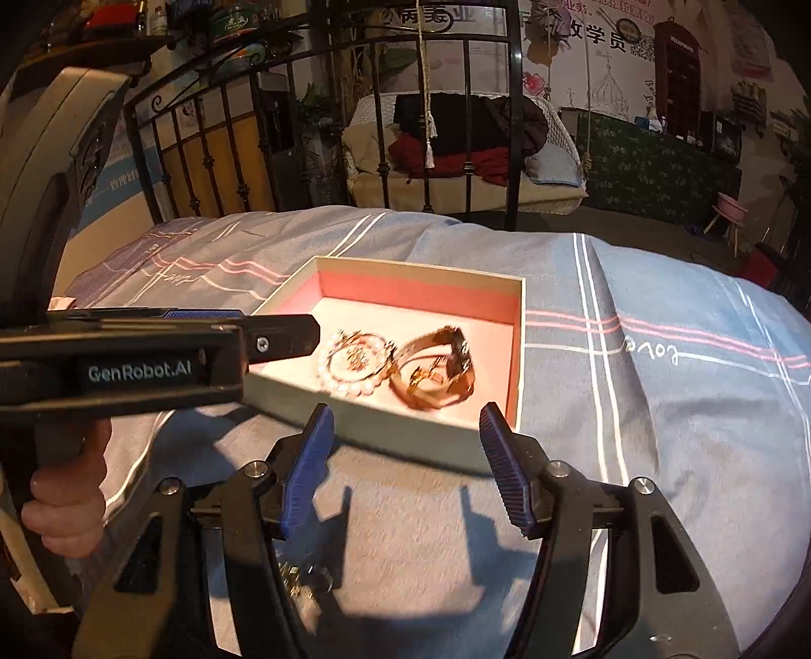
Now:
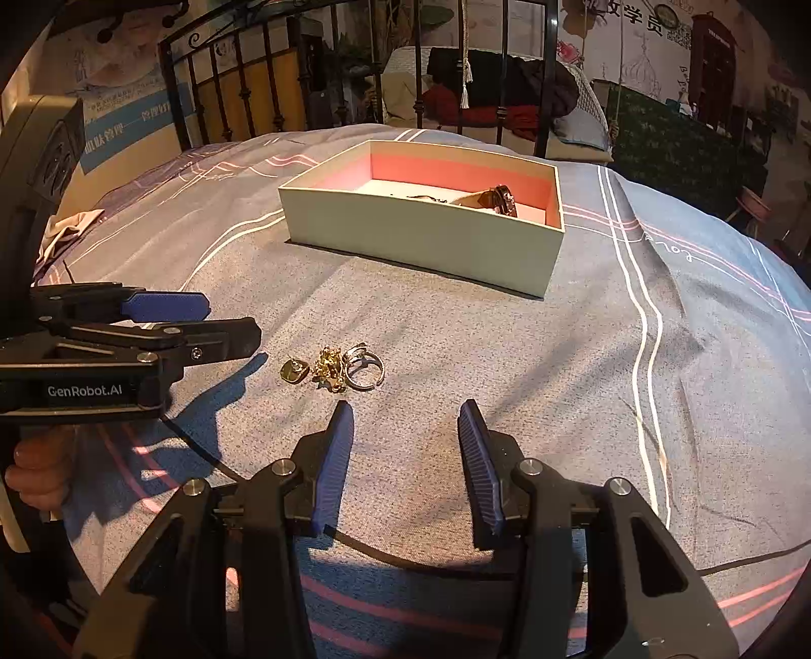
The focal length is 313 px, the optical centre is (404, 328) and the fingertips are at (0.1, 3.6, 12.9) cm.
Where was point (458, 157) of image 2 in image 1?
[414, 275]
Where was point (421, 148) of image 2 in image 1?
[373, 265]
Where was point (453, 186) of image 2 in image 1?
[410, 305]
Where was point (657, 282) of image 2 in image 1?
[633, 424]
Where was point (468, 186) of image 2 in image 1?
[426, 306]
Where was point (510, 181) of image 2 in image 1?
[472, 299]
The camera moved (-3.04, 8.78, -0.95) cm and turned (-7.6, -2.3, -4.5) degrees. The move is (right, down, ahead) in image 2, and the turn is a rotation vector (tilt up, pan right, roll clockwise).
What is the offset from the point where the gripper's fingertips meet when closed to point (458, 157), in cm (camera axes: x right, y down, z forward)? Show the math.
Same point in image 1: (414, 275)
Lens distortion: too large to triangulate
Depth ≈ 27.4 cm
Right of the camera ≈ 5.4 cm
Down from the camera ≈ -16.9 cm
From the fingertips = (right, down, depth) - fingertips = (5.4, -16.9, 27.4) - (0.1, 3.6, 12.9) = (5.3, -20.5, 14.5) cm
If I closed now, would that point be between the fingertips? no
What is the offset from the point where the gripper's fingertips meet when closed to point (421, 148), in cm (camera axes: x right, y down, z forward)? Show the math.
Same point in image 1: (373, 265)
Lens distortion: too large to triangulate
Depth ≈ 28.0 cm
Right of the camera ≈ 1.8 cm
Down from the camera ≈ -18.2 cm
From the fingertips = (right, down, depth) - fingertips = (1.8, -18.2, 28.0) - (0.1, 3.6, 12.9) = (1.7, -21.8, 15.1) cm
If I closed now, would that point be between the fingertips? no
